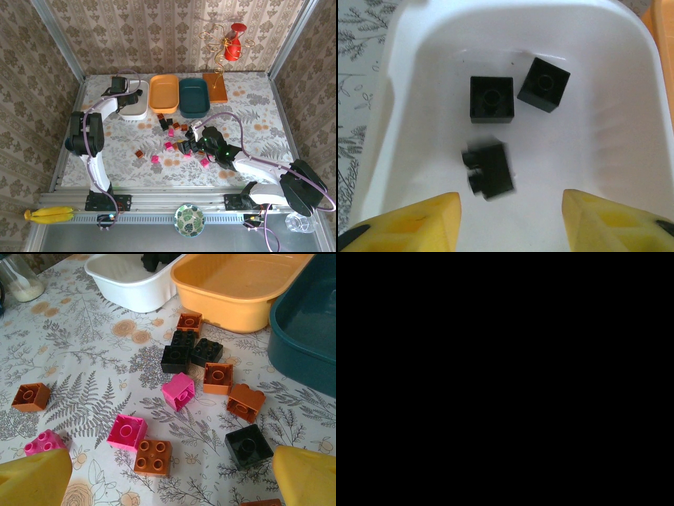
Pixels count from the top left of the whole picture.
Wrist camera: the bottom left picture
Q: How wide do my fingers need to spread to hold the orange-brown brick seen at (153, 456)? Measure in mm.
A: Probably around 33 mm.
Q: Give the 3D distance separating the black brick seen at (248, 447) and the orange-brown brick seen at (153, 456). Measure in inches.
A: Close to 3.5 in.
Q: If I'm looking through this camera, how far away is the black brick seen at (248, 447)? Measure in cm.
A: Depth: 18.6 cm.
